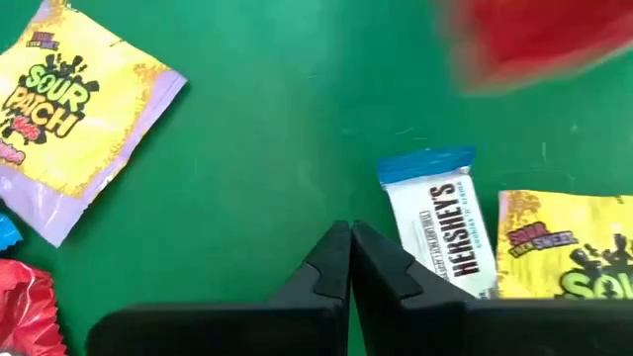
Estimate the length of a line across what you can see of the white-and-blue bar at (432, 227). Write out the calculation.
Physical size: about 2.9 cm
Edge pixels: (399, 234), (483, 218)
Size in pixels = sqrt((483 - 399)^2 + (234 - 218)^2) = 86 px
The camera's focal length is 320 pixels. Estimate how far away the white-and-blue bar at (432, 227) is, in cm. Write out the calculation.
Distance = focal length * physical size / size in pixels = 320 * 2.9 / 86 = 10.8 cm
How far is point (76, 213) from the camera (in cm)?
12.9
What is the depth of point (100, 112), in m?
0.136
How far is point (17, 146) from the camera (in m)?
0.133
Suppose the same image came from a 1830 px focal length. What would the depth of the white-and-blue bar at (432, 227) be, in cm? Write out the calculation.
Distance = focal length * physical size / size in pixels = 1830 * 2.9 / 86 = 61.7 cm
